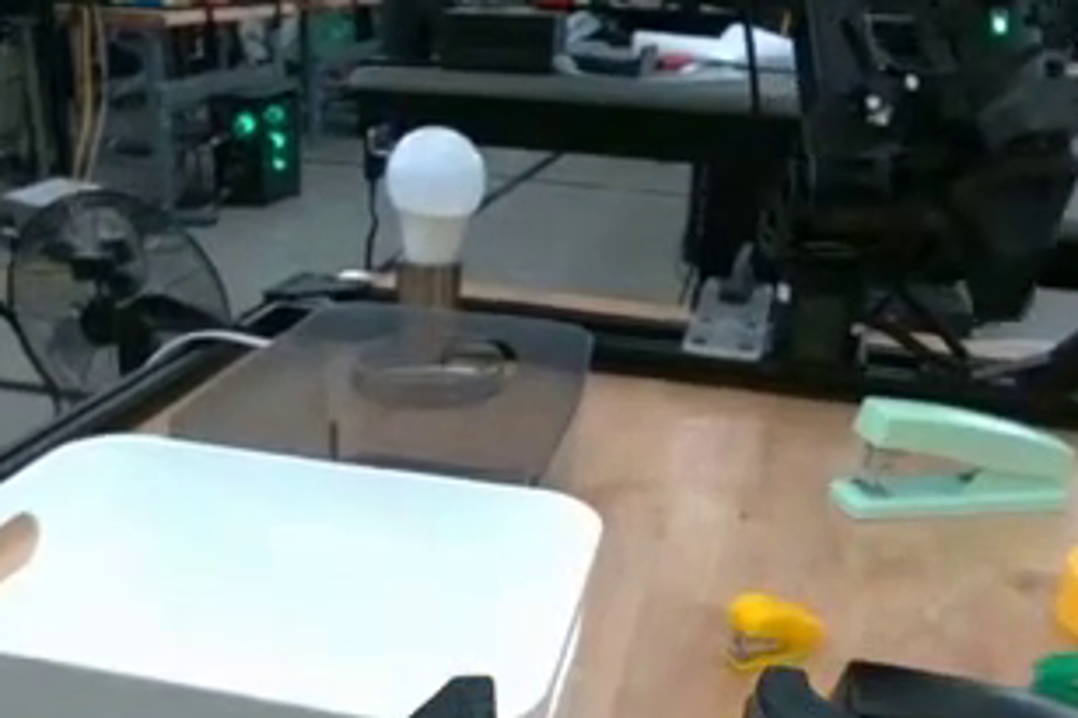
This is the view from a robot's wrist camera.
- What's the grasp width for the mint-green stapler? Tell me briefly.
- Somewhere near 53 millimeters.
- Work out how far the mint-green stapler is from the camera's viewpoint. Tell me briefly.
- Roughly 614 millimeters from the viewpoint.
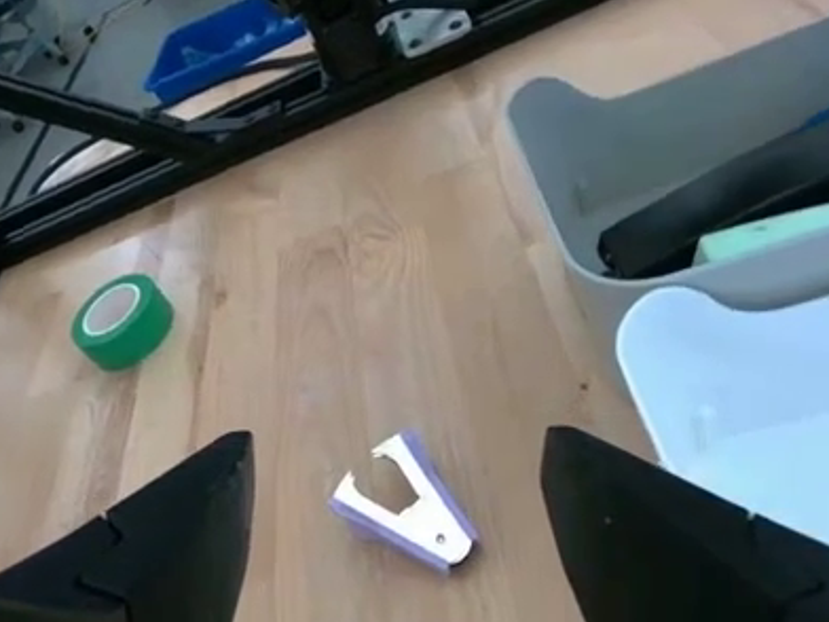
- What's the grasp width for the green tape? Tell me briefly.
- Somewhere near 59 millimeters.
- Work out how far the green tape is from the camera's viewpoint. Tell me briefly.
- Roughly 414 millimeters from the viewpoint.
